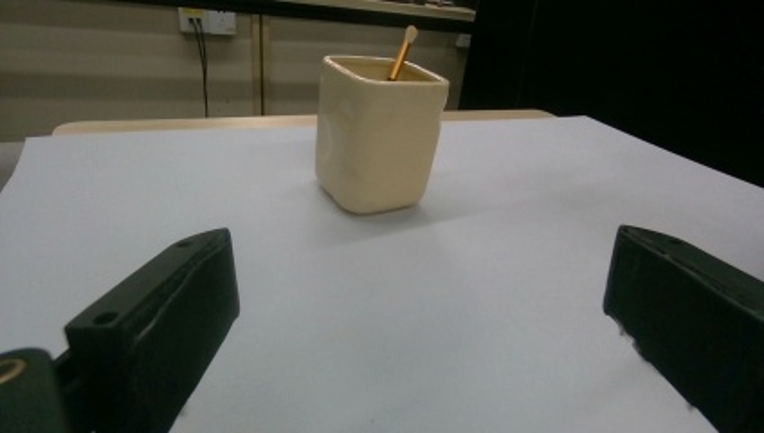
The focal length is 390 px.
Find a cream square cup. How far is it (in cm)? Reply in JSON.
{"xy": [377, 136], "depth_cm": 28.0}
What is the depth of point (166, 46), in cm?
123.3
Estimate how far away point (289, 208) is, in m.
0.317
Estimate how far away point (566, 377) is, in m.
0.212
